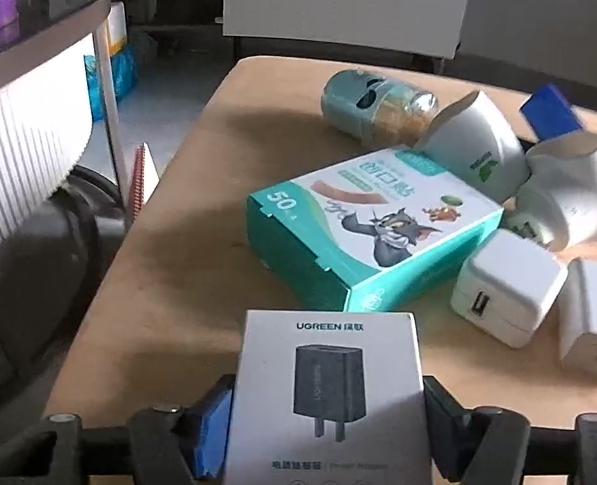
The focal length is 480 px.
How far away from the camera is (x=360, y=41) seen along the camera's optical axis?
110.0 cm

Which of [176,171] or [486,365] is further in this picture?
[176,171]

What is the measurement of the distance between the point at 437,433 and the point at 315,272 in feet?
0.282

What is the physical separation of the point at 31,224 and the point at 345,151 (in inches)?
28.86

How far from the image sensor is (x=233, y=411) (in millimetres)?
120

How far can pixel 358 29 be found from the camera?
108.2 centimetres

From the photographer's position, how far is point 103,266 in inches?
28.25

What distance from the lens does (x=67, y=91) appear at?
1.663ft

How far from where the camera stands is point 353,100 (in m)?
0.283

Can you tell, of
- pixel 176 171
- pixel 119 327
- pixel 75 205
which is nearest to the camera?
pixel 119 327

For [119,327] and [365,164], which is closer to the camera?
[119,327]

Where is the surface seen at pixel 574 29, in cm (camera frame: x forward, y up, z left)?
(134.2, 76.8, -93.9)

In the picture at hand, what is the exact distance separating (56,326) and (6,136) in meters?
0.319

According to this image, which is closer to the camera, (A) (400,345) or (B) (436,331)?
(A) (400,345)

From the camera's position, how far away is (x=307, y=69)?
410 mm

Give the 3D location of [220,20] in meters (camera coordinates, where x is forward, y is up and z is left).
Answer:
(1.202, 0.609, 0.219)

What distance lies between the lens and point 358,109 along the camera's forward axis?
281 mm

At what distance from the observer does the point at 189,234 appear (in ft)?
0.754

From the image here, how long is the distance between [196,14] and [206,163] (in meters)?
1.206

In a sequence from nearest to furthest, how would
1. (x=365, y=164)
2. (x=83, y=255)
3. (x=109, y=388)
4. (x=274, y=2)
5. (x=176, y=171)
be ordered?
(x=109, y=388), (x=365, y=164), (x=176, y=171), (x=83, y=255), (x=274, y=2)

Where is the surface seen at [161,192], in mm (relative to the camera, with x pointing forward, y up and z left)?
(254, 28, 75)

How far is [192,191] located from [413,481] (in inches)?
7.68

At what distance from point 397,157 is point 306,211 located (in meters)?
0.068
